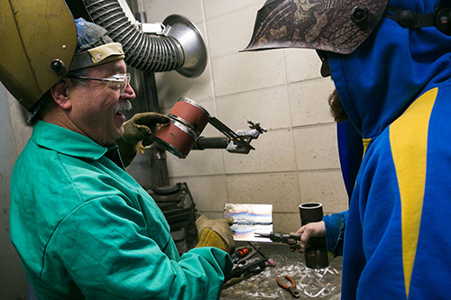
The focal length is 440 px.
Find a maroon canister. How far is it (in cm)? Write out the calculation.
Location: (182, 127)
Opposite edges: (169, 150), (197, 104)
Span in pixels = sqrt((197 - 169)^2 + (150 - 104)^2) = 54 px
Physical span ≈ 17.5 cm
Distance from the camera = focal length * physical span / span in pixels = 440 * 17.5 / 54 = 142.6 cm
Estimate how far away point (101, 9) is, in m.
1.42
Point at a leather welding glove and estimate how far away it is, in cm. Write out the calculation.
Location: (139, 133)
Opposite edges: (121, 157), (156, 113)
Span in pixels = sqrt((156 - 121)^2 + (157 - 113)^2) = 56 px
Physical span ≈ 16.0 cm
Distance from the camera = focal length * physical span / span in pixels = 440 * 16.0 / 56 = 125.7 cm
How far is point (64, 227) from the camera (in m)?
0.77
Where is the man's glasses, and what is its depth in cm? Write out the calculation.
Location: (112, 80)
Opposite edges: (69, 77), (129, 82)
Span in pixels = sqrt((129 - 69)^2 + (82 - 77)^2) = 60 px
Physical span ≈ 12.8 cm
Distance from the camera = focal length * physical span / span in pixels = 440 * 12.8 / 60 = 93.9 cm
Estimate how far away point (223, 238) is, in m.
1.04
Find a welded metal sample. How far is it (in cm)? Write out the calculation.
Location: (250, 221)
Opposite edges: (224, 213), (271, 227)
Span in pixels = sqrt((271 - 224)^2 + (227 - 213)^2) = 49 px
Physical span ≈ 16.7 cm
Distance from the camera = focal length * physical span / span in pixels = 440 * 16.7 / 49 = 150.0 cm
